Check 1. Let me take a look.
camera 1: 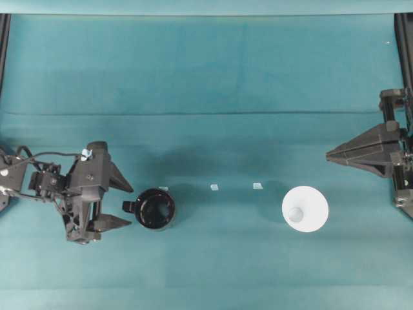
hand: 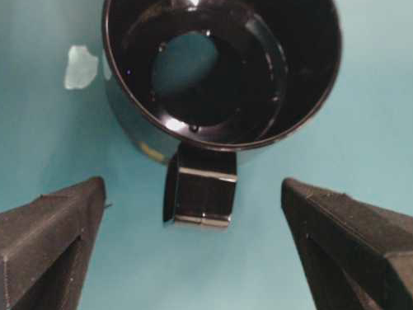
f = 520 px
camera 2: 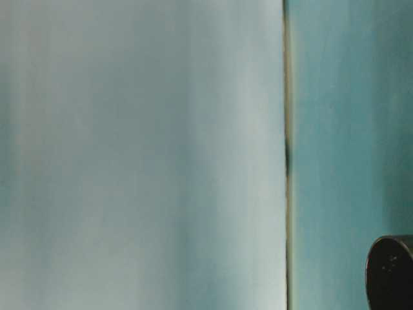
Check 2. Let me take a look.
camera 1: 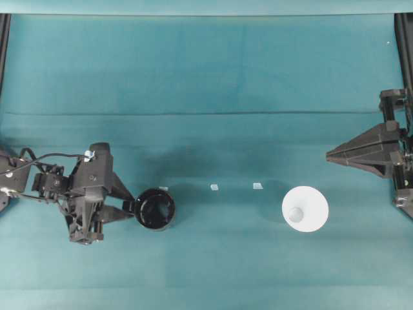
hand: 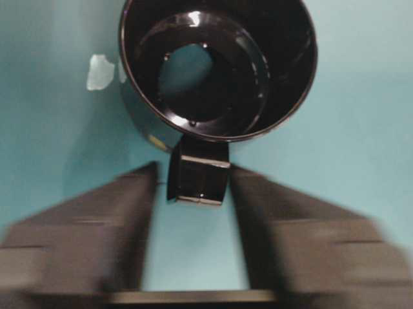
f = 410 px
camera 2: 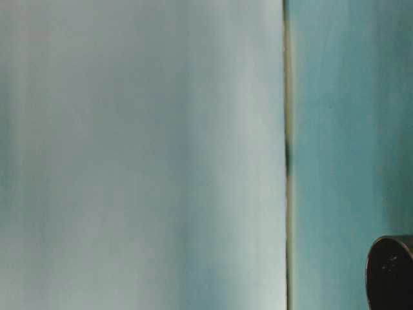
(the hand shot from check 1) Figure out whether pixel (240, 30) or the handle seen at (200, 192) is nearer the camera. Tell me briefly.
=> I'd say the handle seen at (200, 192).
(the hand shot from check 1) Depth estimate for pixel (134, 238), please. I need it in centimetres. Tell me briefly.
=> The depth is 19.9 cm.
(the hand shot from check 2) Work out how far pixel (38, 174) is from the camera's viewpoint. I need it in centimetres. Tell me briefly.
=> About 18.6 cm from the camera.
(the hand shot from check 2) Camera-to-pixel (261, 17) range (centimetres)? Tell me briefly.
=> Maybe 18.1 cm.
